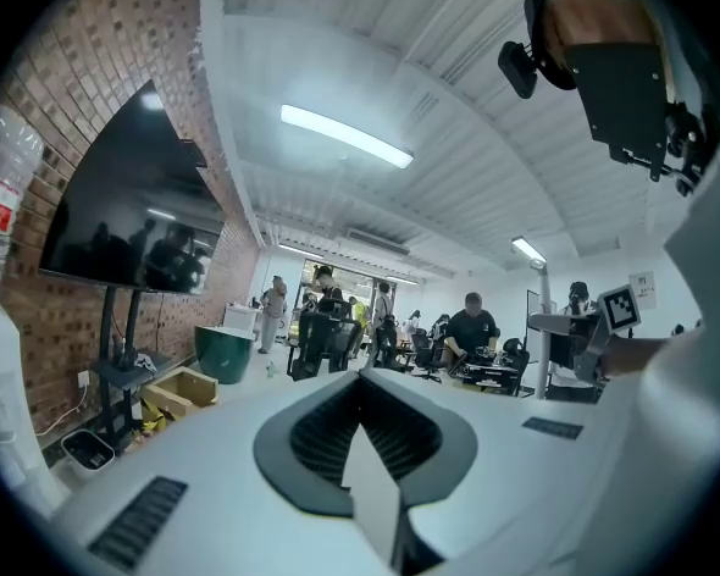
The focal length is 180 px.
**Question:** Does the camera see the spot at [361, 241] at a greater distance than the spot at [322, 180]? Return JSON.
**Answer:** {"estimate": true}

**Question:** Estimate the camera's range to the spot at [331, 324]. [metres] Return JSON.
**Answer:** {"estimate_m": 1.63}

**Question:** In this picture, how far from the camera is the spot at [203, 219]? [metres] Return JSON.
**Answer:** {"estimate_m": 1.08}

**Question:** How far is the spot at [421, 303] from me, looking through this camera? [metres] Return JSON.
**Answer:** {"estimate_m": 5.81}

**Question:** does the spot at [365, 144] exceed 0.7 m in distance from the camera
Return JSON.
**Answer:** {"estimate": true}

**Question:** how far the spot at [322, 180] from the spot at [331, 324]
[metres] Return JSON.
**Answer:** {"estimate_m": 2.16}

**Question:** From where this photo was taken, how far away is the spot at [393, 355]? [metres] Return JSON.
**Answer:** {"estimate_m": 3.01}

